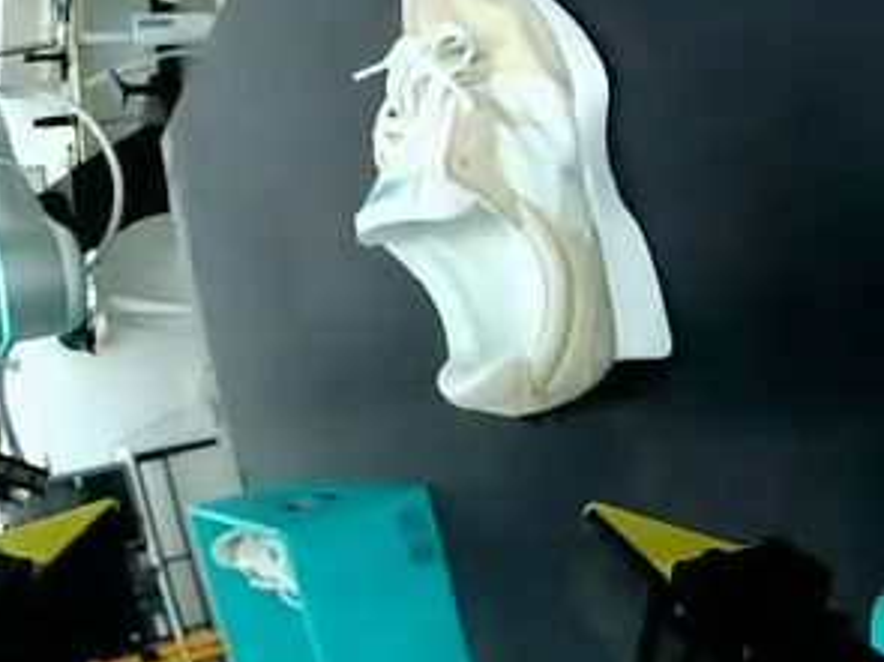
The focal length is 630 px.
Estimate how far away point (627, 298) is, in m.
0.301
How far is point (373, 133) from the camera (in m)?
0.541
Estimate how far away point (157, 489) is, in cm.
305.8
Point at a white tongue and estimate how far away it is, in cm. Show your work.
Pixel: (409, 199)
Edge pixels: (359, 211), (458, 185)
Apparent span = √((458 − 359)² + (211 − 185)²) = 102 px
Physical span ≈ 4.8 cm
Depth = focal length × physical span ÷ apparent span = 630 × 4.8 ÷ 102 = 29.6 cm
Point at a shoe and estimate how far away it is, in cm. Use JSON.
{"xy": [495, 202], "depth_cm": 28.2}
